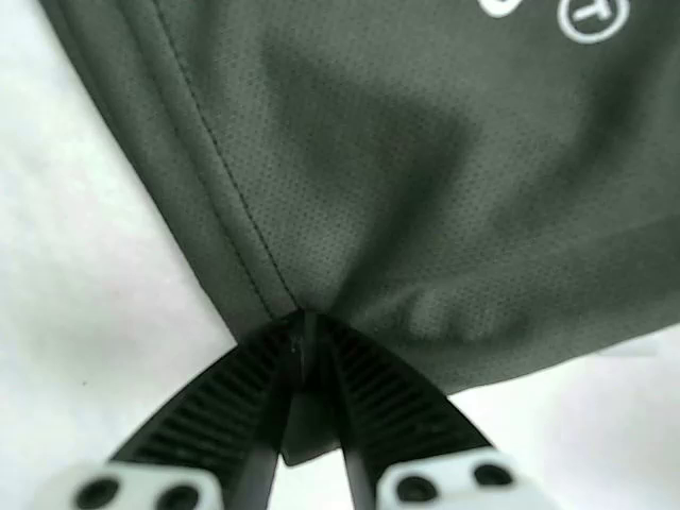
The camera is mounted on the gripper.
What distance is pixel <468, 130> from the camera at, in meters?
0.11 m from the camera.

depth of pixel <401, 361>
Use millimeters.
Depth: 104 mm.

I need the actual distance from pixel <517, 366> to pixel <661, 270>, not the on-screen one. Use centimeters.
Somewhere around 4 cm.

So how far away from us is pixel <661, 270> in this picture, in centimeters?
Maybe 11 cm.

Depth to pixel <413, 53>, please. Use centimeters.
Around 10 cm.

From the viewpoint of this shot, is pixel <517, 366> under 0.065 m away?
No.

